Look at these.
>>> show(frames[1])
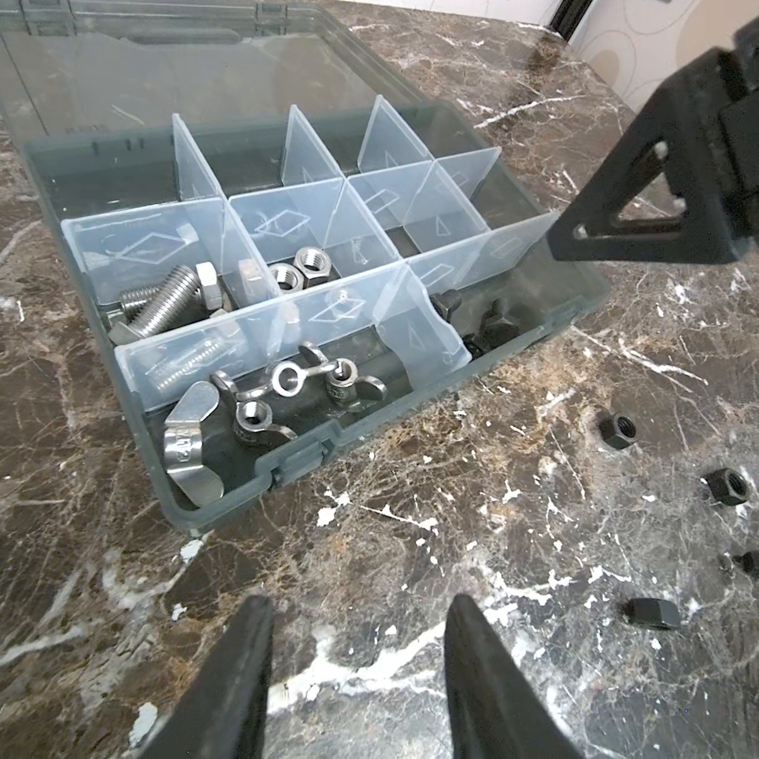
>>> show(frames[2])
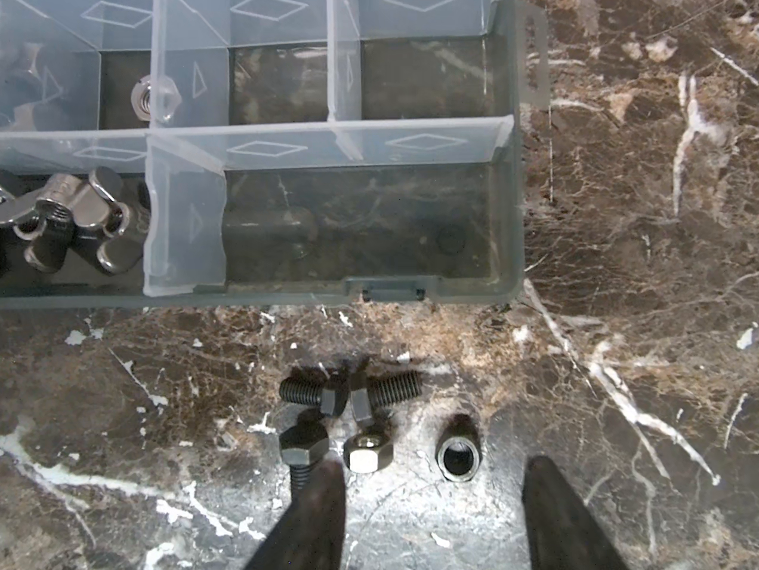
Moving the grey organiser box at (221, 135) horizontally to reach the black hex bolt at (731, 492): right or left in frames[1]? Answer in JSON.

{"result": "right"}

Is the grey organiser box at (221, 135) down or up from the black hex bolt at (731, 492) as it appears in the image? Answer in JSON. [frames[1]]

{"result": "up"}

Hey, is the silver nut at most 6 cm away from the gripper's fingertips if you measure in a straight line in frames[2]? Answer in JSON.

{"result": false}

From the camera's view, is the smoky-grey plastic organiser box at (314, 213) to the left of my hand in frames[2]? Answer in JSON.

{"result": true}

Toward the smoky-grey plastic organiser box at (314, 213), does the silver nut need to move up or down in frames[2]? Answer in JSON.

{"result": "up"}

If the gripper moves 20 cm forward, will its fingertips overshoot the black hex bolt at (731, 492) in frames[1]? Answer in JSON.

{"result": true}

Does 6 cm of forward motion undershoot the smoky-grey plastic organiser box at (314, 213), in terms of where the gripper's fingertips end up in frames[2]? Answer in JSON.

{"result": true}

